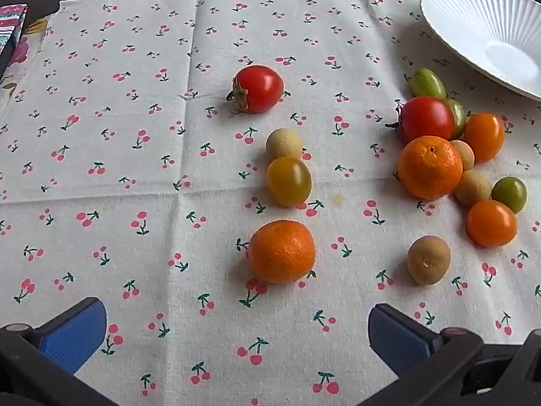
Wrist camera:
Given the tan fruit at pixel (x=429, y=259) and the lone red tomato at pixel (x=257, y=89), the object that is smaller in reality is the tan fruit.
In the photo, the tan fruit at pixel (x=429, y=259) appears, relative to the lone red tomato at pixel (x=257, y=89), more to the right.
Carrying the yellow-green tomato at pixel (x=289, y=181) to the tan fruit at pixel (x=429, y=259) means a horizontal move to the right in the frame.
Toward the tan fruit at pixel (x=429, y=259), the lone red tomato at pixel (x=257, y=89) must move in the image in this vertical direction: down.
